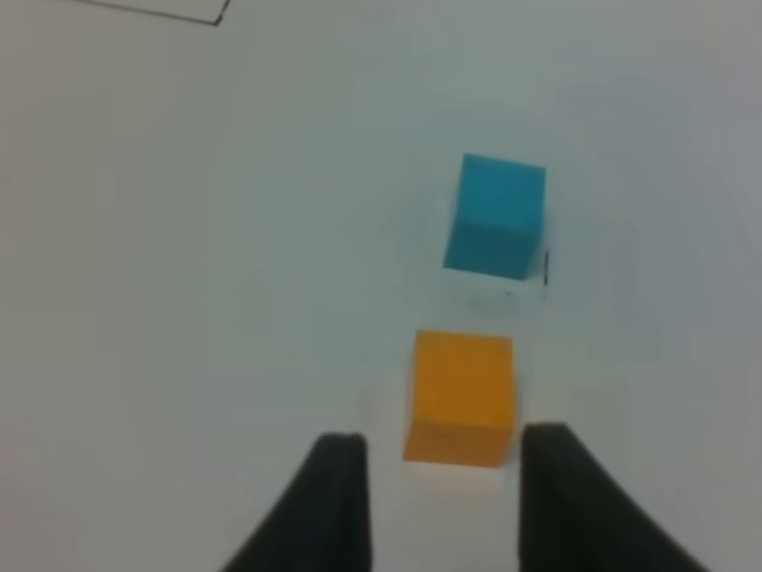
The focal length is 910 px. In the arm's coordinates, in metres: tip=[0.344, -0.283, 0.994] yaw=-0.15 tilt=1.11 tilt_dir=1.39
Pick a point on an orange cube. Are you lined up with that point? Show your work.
Orange cube: pixel (460, 397)
Going straight down, the gripper lands: below the image
Error right in the image ≈ 0.039 m
Error up in the image ≈ 0.128 m
Image right, in the arm's axes = (cos(yaw), sin(yaw)) = (cos(-0.15), sin(-0.15)) = (0.989, -0.149)
Image up, in the arm's axes = (-sin(yaw), cos(yaw)) = (0.149, 0.989)
Move = error right × image right + error up × image up = 0.039 × (0.989, -0.149) + 0.128 × (0.149, 0.989) = (0.058, 0.121) m
Target = tip + move = (0.344, -0.283) + (0.058, 0.121) = (0.402, -0.162) m
Length of the move = √(0.058² + 0.121²) = 0.134 m
Lined up (within 0.02 m)? 0.134 ≥ 0.02, so no
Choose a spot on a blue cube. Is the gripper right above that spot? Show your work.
Blue cube: pixel (496, 214)
Going straight down, the gripper lands: below the image
Error right in the image ≈ 0.060 m
Error up in the image ≈ 0.223 m
Image right, in the arm's axes = (cos(yaw), sin(yaw)) = (cos(-0.15), sin(-0.15)) = (0.989, -0.149)
Image up, in the arm's axes = (-sin(yaw), cos(yaw)) = (0.149, 0.989)
Move = error right × image right + error up × image up = 0.060 × (0.989, -0.149) + 0.223 × (0.149, 0.989) = (0.093, 0.212) m
Target = tip + move = (0.344, -0.283) + (0.093, 0.212) = (0.437, -0.071) m
Length of the move = √(0.093² + 0.212²) = 0.232 m
Lined up (within 0.02 m)? 0.232 ≥ 0.02, so no
